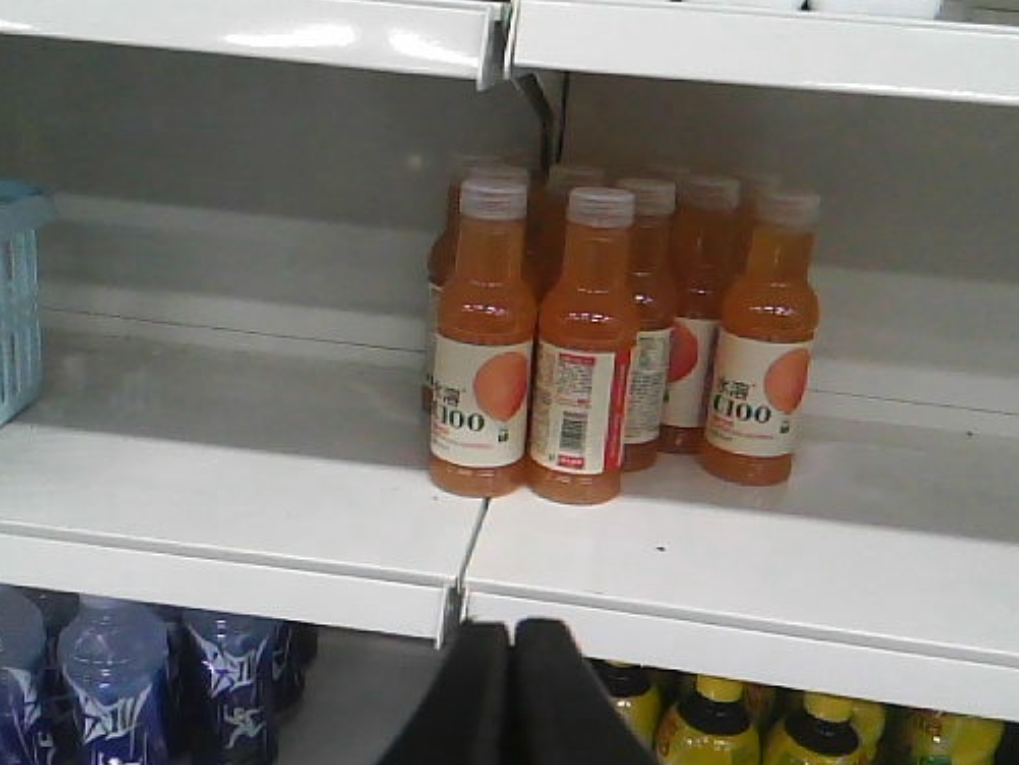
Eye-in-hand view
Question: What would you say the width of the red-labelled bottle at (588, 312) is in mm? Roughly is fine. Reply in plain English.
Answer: Just about 58 millimetres.

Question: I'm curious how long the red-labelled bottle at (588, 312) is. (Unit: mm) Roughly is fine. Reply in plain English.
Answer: Approximately 197 millimetres.

